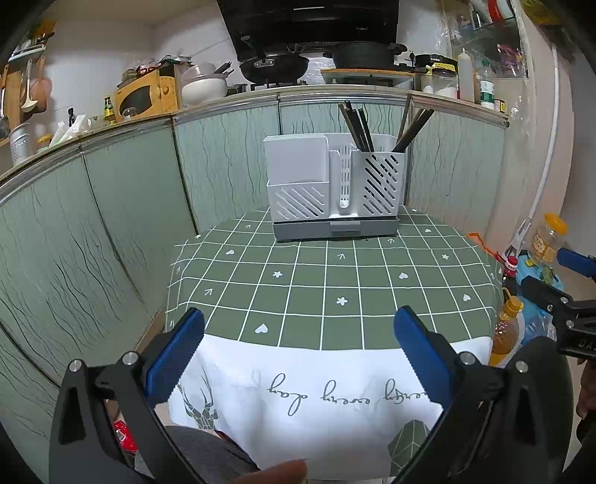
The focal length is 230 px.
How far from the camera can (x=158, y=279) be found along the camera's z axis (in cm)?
76.1

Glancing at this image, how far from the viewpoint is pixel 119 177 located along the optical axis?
1.755ft

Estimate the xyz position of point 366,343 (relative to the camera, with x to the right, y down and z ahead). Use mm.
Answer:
(78, 110, 238)

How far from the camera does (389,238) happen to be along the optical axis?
413mm

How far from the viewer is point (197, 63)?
3.321ft

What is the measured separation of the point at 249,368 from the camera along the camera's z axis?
216 mm

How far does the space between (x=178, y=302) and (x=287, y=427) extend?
0.253 metres

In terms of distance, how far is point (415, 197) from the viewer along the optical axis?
757 millimetres

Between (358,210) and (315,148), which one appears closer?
(315,148)

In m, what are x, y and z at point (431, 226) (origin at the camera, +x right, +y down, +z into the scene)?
(0.297, -0.047, 0.448)

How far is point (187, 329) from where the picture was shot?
0.090m

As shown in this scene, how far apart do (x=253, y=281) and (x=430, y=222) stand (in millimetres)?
403

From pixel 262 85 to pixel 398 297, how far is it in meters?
1.076

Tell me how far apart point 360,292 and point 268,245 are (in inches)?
7.59

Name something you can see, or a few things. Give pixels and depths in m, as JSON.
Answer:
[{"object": "green wall panels", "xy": [112, 223], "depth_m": 0.527}, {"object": "green checked cloth", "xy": [328, 290], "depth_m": 0.313}, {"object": "white holder", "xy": [335, 194], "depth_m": 0.388}]

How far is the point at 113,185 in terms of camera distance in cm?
51.2
